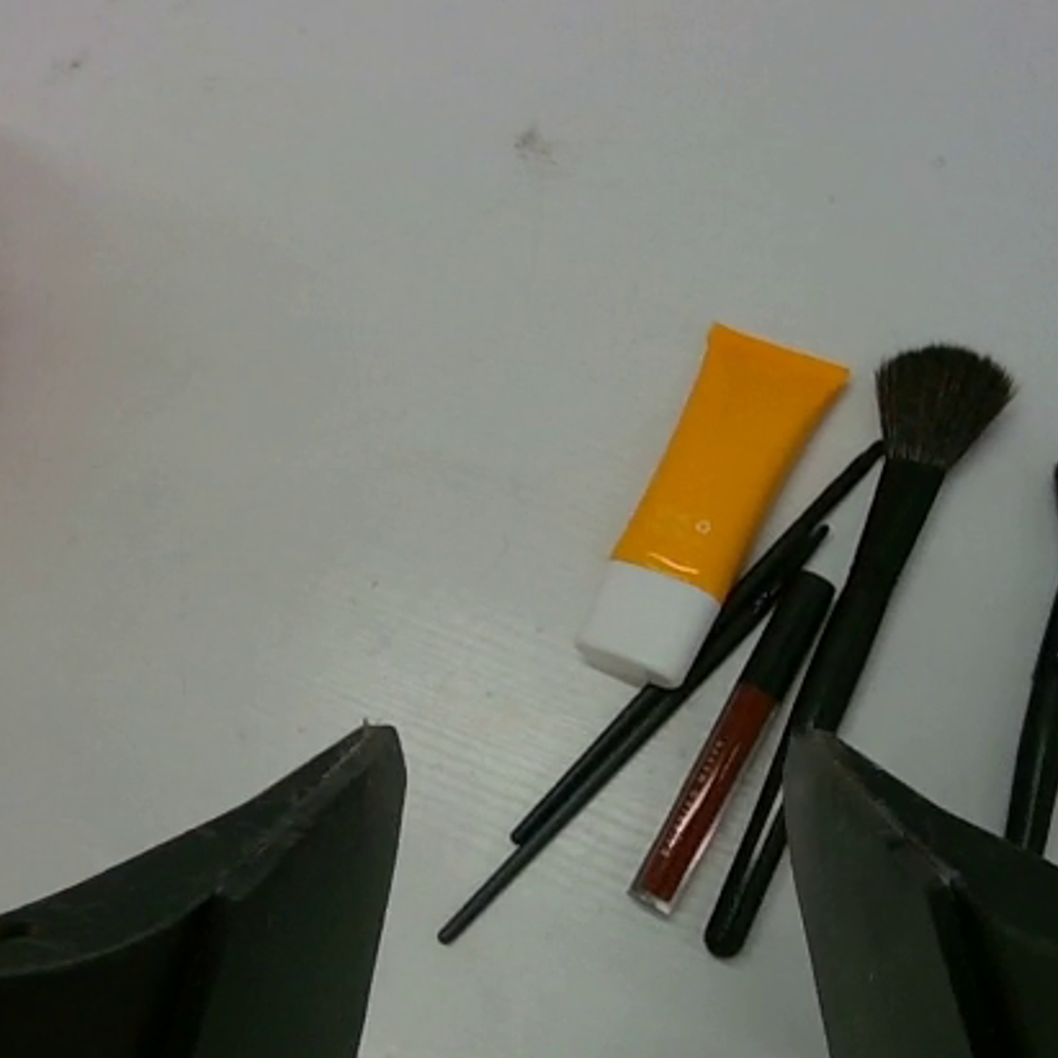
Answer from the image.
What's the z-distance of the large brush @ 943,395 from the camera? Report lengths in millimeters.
Roughly 299 millimeters.

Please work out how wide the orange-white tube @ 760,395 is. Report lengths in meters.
0.033 meters

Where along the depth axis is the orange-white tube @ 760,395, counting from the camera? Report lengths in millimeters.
The orange-white tube @ 760,395 sits about 308 millimeters away.

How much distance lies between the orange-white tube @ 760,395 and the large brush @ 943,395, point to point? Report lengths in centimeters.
The distance is about 5.3 centimeters.

